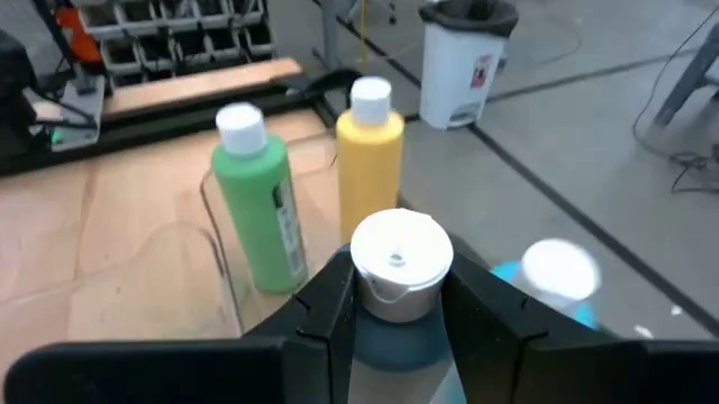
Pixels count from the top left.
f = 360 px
Q1. Grasp planning: width of the white cap at (x=238, y=119)? (in inches) Just the number.
A1. 1.0

Q2. Tell me the width of the green bottle at (x=251, y=166) in the real world. (in inches) Just the number.
A2. 1.8

Q3. How far away does the yellow bottle at (x=371, y=125) sit from the point where this was shot? (in inches) Just the number.
A3. 10.0

